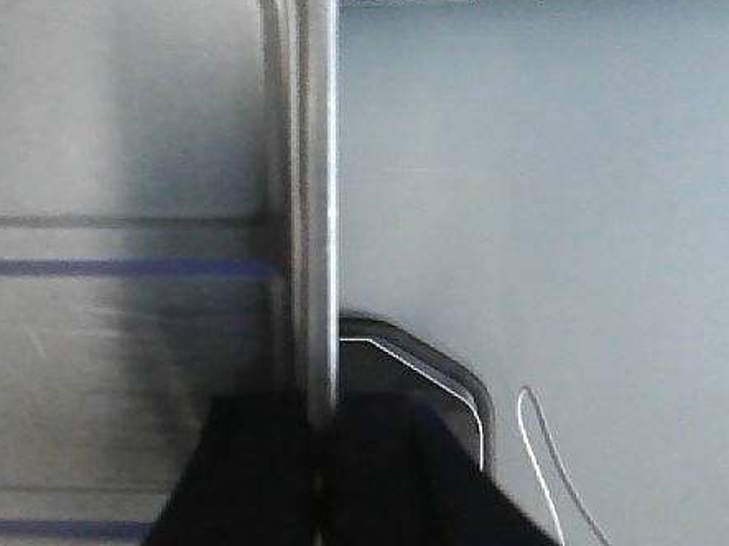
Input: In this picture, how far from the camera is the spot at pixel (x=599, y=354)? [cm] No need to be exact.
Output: approx. 96cm
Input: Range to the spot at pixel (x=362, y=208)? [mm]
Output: approx. 1038mm
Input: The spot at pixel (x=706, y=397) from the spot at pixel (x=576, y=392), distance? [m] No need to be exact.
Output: approx. 0.15m
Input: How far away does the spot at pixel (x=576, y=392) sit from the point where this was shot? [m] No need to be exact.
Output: approx. 0.96m
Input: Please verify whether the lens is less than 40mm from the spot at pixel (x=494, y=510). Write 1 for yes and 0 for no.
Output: 0
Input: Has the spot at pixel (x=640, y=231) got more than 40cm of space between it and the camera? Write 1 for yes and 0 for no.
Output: 1
